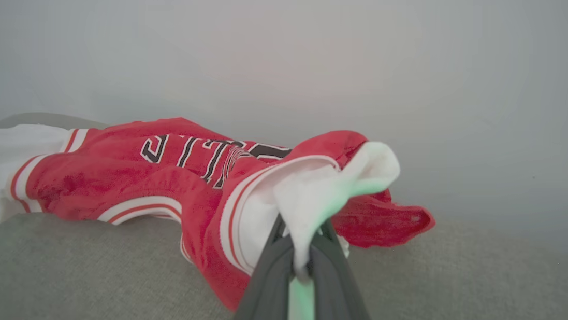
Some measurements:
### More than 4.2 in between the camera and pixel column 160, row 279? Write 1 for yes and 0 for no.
1

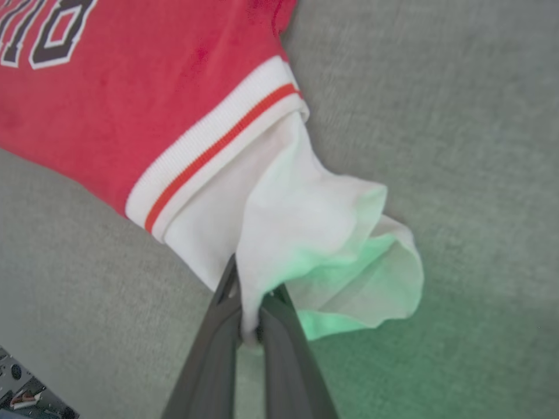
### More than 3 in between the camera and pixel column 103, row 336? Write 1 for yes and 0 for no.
1

